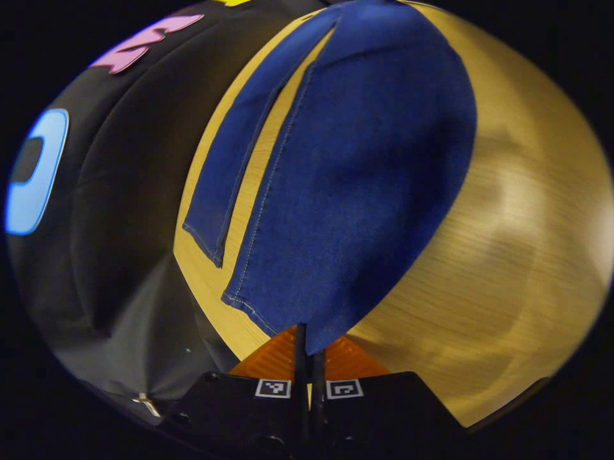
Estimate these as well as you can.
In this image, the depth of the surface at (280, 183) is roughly 189 millimetres.
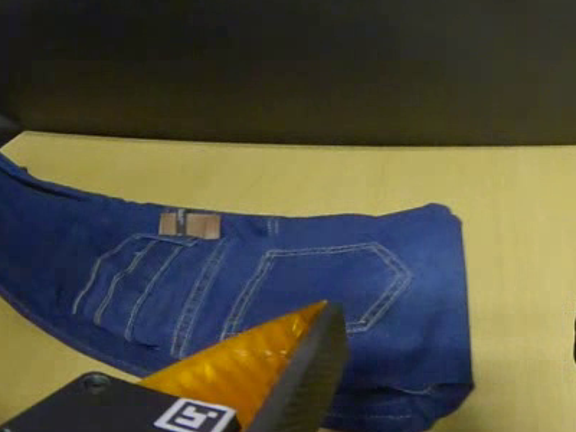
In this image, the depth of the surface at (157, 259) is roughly 418 millimetres.
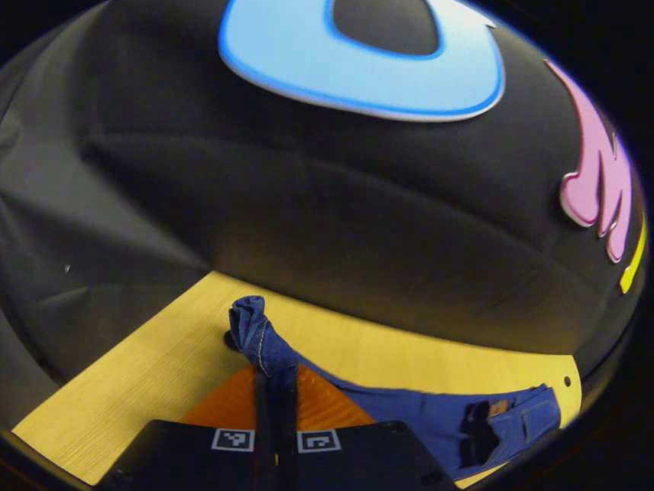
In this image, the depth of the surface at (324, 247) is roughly 326 millimetres.
